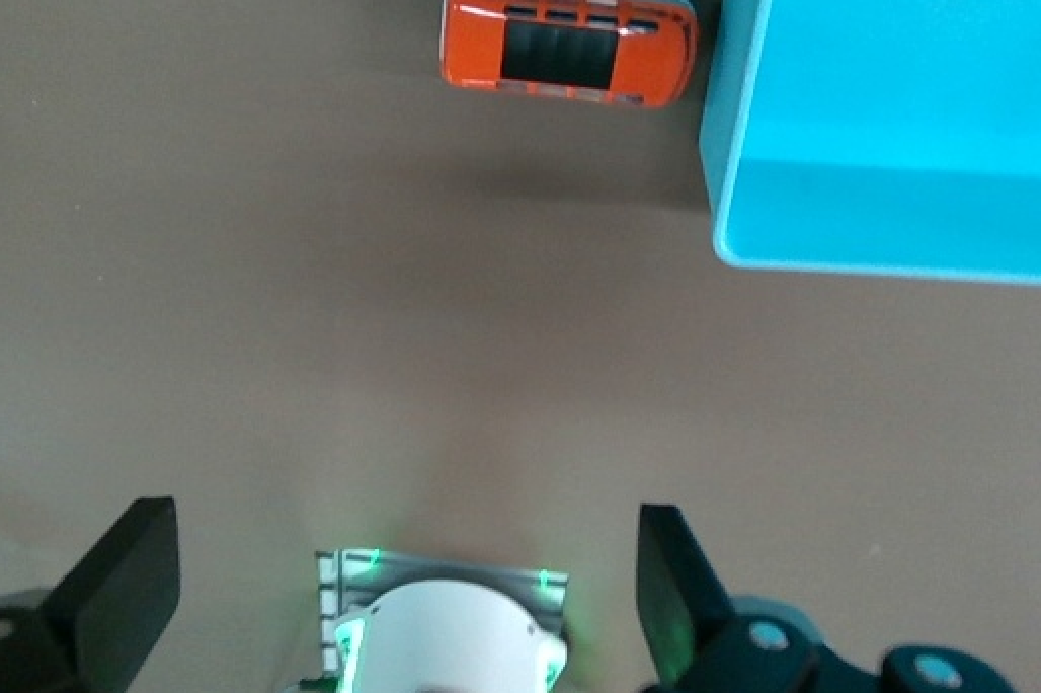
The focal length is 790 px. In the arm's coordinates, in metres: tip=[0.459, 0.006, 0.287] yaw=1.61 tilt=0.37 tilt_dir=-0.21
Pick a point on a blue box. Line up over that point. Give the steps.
Blue box: pixel (910, 102)
Spot straight below the gripper: (490, 104)
Offset right in the picture ≈ 0.212 m
Offset up in the picture ≈ 0.007 m
Picture right, in the arm's axes = (cos(yaw), sin(yaw)) = (cos(1.61), sin(1.61)) = (-0.039, 0.999)
Picture up, in the arm's axes = (-sin(yaw), cos(yaw)) = (-0.999, -0.039)
Move = offset right * picture right + offset up * picture up = 0.212 * (-0.039, 0.999) + 0.007 * (-0.999, -0.039) = (-0.015, 0.212) m
Goal = tip + move = (0.459, 0.006) + (-0.015, 0.212) = (0.444, 0.218) m
Length of the move = sqrt((-0.015)^2 + 0.212^2) = 0.213 m
Lined up already (within 0.02 m)? 0.213 >= 0.02, so no
